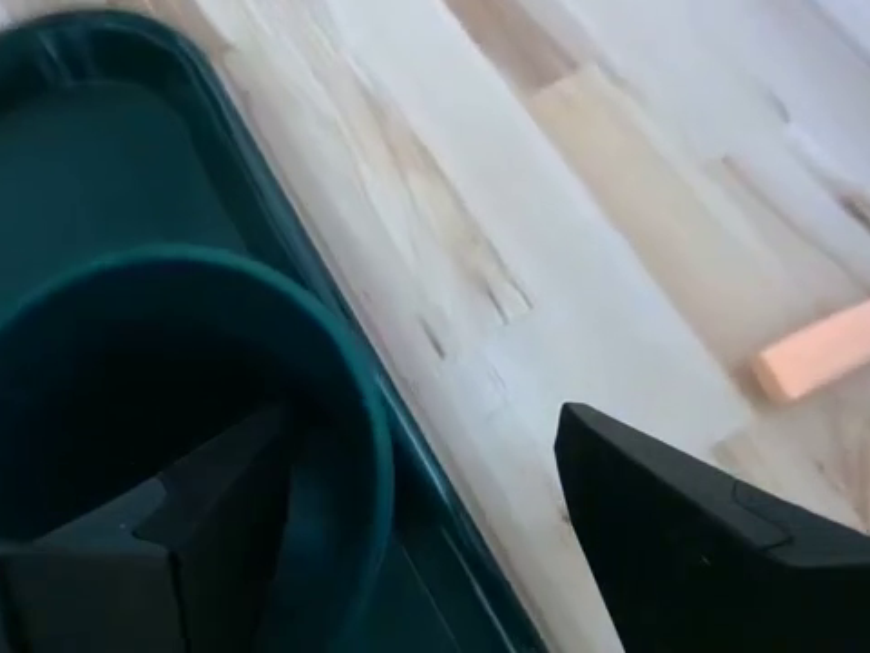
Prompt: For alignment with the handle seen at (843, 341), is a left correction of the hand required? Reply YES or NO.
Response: NO

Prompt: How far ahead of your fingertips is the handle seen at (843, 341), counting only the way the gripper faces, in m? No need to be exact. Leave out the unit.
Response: 0.08

